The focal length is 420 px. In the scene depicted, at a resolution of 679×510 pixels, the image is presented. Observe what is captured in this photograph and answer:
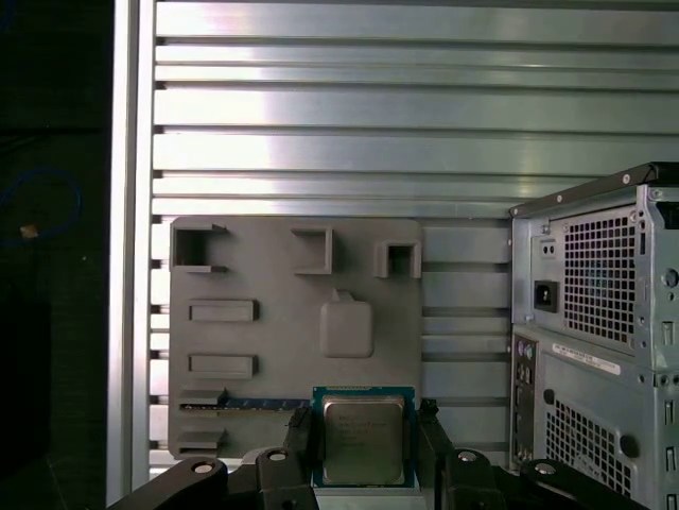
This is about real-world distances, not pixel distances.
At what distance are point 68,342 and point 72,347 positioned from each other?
0.020 metres

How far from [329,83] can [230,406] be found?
0.956ft

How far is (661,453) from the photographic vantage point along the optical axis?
199 millimetres

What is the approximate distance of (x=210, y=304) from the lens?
357mm

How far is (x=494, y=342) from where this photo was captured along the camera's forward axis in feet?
1.223

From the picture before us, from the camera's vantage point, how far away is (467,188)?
1.226 feet

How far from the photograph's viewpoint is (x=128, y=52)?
371 millimetres

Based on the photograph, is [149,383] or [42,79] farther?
[42,79]

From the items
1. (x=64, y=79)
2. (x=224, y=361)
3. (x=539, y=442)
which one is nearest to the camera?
(x=539, y=442)

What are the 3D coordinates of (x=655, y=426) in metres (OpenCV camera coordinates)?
(0.153, 0.080, 0.200)

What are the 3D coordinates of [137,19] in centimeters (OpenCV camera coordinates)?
(-18.1, -21.7, 37.5)

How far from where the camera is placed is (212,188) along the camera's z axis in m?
0.374

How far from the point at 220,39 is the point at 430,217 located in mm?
246

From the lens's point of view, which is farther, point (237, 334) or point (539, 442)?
point (237, 334)

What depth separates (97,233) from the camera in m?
1.219

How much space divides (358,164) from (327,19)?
133mm

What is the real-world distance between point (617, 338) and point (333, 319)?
0.173 meters

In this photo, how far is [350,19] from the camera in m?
0.374

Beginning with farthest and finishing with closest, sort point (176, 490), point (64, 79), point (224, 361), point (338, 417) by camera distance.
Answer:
point (64, 79) > point (224, 361) > point (338, 417) > point (176, 490)

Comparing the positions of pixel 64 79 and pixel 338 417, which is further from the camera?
pixel 64 79

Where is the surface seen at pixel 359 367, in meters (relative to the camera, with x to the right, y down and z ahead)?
(0.018, 0.092, 0.365)

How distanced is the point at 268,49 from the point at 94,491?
1356 mm

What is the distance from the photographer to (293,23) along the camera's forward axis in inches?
14.72
